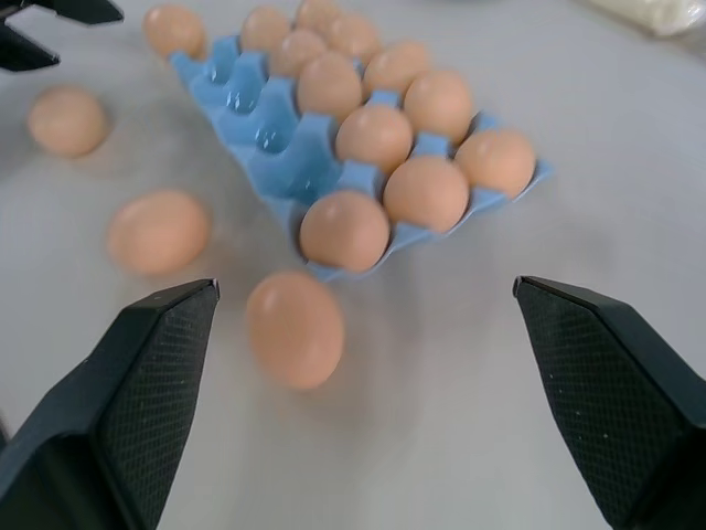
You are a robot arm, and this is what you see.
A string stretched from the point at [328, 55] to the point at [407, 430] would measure 20.4 cm.
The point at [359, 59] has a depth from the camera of 27.7 cm.
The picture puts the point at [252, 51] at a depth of 28.8 cm.
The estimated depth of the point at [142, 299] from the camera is 8.0 cm.
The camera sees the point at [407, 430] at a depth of 16.7 cm.
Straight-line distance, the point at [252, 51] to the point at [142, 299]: 25.6 cm.
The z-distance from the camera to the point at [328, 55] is 24.9 cm.
